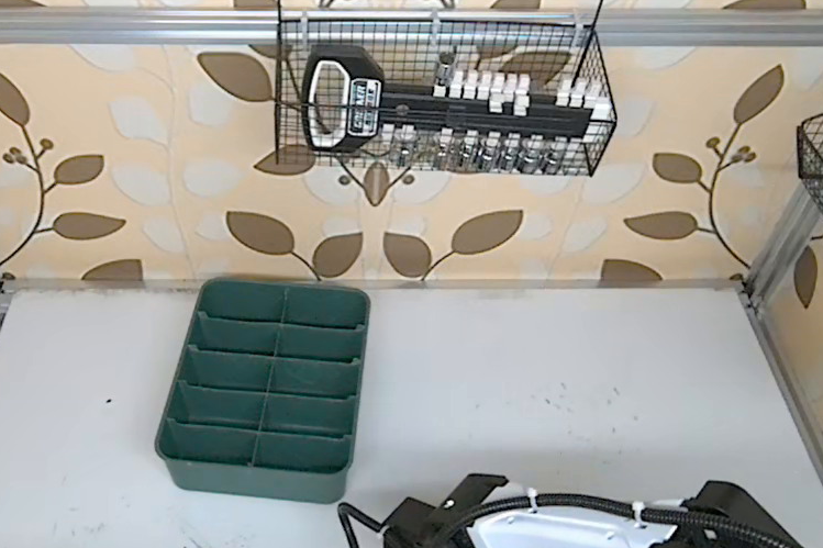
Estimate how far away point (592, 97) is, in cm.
83.5
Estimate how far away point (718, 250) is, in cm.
120.9
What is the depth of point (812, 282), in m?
1.142
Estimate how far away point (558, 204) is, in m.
1.146
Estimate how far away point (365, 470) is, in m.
1.042
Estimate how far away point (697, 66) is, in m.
0.980
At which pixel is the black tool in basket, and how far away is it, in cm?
(351, 102), 84.7 cm
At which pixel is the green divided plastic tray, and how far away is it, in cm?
(258, 406), 101.2 cm
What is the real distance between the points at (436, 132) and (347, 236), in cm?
34.5
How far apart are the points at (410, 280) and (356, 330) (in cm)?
23.0
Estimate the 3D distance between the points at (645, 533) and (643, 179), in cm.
72.5
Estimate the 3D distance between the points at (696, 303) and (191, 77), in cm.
78.9
